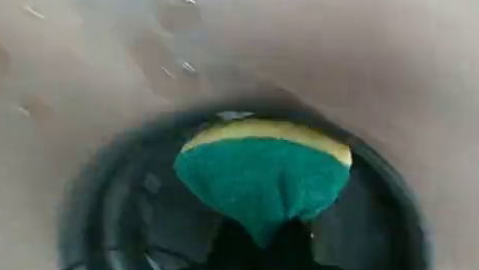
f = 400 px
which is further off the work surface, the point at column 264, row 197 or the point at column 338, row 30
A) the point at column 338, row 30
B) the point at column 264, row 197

B

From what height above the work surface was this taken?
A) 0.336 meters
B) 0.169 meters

B

